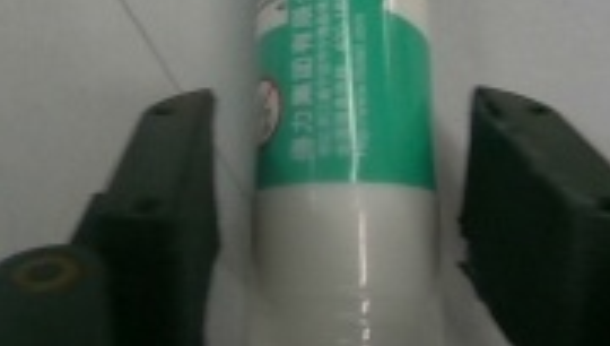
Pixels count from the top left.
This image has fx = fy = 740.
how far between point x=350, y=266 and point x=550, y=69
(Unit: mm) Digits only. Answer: 54
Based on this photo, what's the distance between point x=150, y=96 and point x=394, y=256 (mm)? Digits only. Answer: 50
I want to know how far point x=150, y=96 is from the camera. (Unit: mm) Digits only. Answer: 120
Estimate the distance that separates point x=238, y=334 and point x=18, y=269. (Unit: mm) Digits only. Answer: 52
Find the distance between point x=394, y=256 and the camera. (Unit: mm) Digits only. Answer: 93
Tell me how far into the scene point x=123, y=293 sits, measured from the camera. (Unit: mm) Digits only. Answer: 70
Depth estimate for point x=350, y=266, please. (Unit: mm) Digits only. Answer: 92
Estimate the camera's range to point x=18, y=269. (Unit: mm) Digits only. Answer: 67
